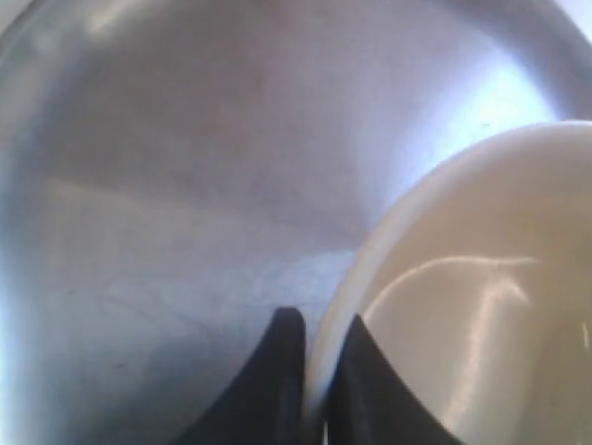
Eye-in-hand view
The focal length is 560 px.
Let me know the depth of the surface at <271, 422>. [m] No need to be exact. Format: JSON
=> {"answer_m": 0.08}
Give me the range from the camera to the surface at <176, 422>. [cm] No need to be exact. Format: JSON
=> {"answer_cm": 16}
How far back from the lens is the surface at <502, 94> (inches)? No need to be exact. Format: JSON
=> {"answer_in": 8}
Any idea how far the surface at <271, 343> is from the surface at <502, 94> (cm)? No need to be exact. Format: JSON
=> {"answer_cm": 15}
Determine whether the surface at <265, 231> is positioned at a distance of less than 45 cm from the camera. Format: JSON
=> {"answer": true}
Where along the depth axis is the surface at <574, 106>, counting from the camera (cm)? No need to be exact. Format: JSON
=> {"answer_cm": 21}
